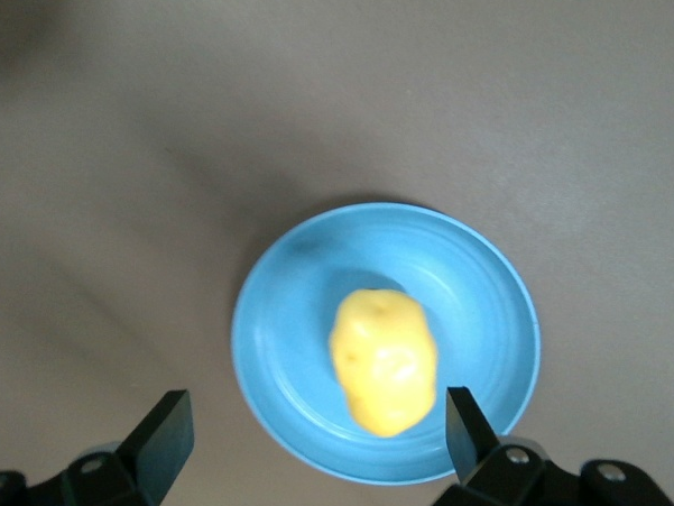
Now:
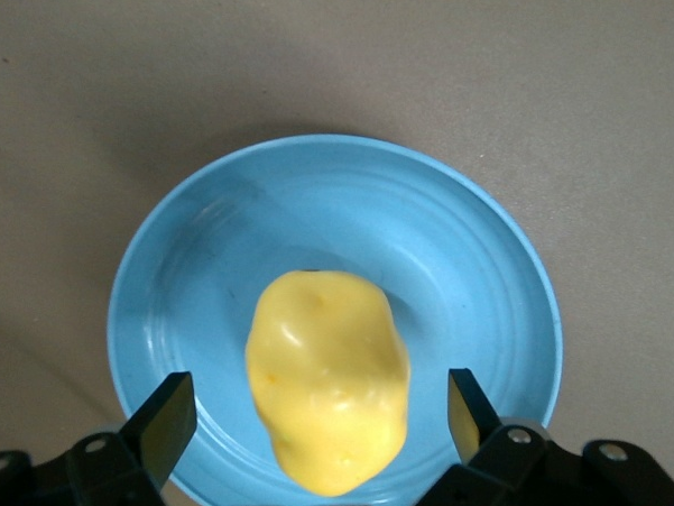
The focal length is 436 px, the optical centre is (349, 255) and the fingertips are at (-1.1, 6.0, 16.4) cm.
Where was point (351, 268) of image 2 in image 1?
[396, 286]
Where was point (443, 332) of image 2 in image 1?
[459, 330]
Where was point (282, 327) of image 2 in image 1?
[356, 325]
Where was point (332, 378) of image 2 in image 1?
[388, 359]
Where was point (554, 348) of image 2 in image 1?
[534, 342]
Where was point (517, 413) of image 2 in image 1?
[511, 387]
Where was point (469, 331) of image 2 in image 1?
[477, 330]
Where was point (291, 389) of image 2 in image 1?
[362, 365]
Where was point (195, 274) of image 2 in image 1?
[290, 292]
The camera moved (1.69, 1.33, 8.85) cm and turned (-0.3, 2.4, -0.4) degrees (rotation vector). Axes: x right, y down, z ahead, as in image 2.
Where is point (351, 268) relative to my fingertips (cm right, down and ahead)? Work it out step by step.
In image 1: (396, 286)
Lens distortion: small
With the camera's turn undone = (396, 286) rotated by (0.3, -2.4, 0.4) degrees = (377, 284)
Shift in x = 377 - 351 = 26 px
Pixels from centre = 377 - 349 = 28 px
Depth = (focal length * move right - pixels from centre * move ahead) / shift = (436 * 1.69 - 28 * 8.85) / 26 = (736.84 - 247.8) / 26 = 489.04 / 26 = 18.8 cm
Right of the camera = (x - centre x) * depth / focal length = (351 - 349) * 18.8 / 436 = 0.1 cm
Down from the camera = (y - centre y) * depth / focal length = (268 - 255) * 18.8 / 436 = 0.6 cm
Offset = (right, down, depth) - fingertips = (0.1, 0.6, 18.8) - (-1.1, 6.0, 16.4) = (1.2, -5.4, 2.4) cm
If I closed now, would that point be between the fingertips? no
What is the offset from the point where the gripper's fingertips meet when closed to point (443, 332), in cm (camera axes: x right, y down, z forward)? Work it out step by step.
In image 1: (459, 330)
Lens distortion: small
With the camera's turn undone = (459, 330) rotated by (0.3, -2.4, 0.4) degrees = (439, 328)
Shift in x = 439 - 443 = -4 px, too small to triangulate
Estimated depth: about 18.7 cm
Right of the camera = (x - centre x) * depth / focal length = (443 - 349) * 18.7 / 436 = 4.0 cm
Down from the camera = (y - centre y) * depth / focal length = (332 - 255) * 18.7 / 436 = 3.3 cm
Offset = (right, down, depth) - fingertips = (4.0, 3.3, 18.7) - (-1.1, 6.0, 16.4) = (5.1, -2.7, 2.3) cm
If I closed now, would that point be between the fingertips? no
